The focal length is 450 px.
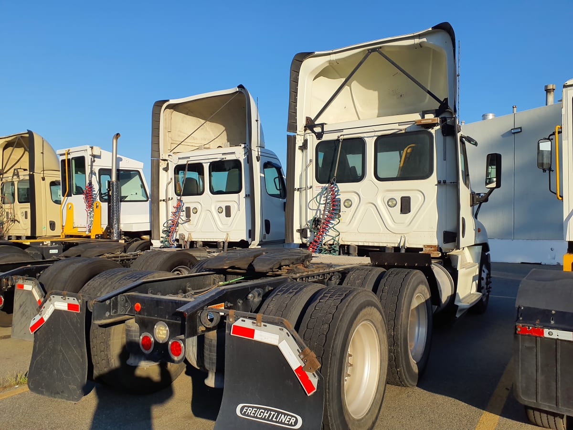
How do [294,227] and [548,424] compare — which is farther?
[294,227]

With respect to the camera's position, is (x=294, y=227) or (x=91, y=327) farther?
(x=294, y=227)

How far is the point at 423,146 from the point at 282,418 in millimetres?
4290

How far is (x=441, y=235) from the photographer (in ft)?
18.9

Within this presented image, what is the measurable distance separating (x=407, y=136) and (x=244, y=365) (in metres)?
4.22

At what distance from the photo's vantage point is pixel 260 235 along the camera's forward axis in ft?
25.4

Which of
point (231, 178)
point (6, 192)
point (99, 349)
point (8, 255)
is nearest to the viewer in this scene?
point (99, 349)

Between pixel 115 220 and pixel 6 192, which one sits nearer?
pixel 115 220

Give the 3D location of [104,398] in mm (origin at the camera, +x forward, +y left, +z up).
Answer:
(4180, 1699, -1713)

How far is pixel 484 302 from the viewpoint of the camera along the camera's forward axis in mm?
7828

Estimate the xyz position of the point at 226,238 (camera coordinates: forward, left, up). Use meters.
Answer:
(7.82, 1.05, -0.40)

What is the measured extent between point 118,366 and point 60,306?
2.33 ft

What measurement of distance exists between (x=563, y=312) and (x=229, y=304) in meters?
2.33

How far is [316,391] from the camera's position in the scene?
2598mm

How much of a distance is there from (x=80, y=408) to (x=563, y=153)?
4903 mm

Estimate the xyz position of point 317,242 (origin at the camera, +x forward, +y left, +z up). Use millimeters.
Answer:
(6270, -438, -384)

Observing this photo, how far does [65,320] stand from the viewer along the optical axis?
11.3ft

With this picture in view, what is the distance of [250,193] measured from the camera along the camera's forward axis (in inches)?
294

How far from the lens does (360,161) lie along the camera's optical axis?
20.4 ft

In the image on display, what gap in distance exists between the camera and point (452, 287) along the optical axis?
5.83 metres

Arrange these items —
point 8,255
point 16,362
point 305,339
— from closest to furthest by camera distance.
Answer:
point 305,339
point 16,362
point 8,255

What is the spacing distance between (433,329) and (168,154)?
558 centimetres

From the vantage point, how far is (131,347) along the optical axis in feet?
11.2
